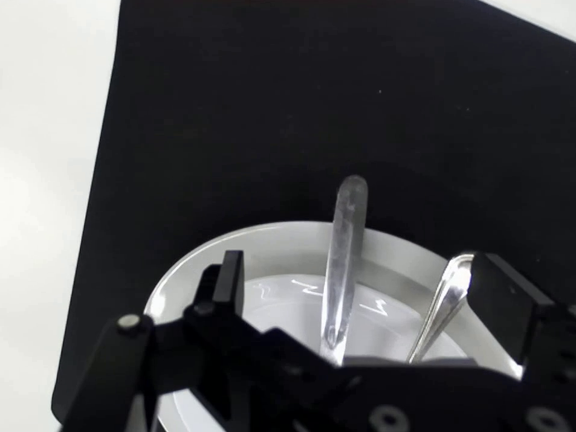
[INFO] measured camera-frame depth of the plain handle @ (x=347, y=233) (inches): 9
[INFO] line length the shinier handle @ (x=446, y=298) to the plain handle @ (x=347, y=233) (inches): 2
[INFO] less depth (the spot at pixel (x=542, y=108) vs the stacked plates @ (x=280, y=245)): spot at pixel (x=542, y=108)
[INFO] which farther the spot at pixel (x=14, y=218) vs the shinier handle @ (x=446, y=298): spot at pixel (x=14, y=218)
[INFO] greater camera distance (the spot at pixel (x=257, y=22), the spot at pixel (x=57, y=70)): spot at pixel (x=57, y=70)
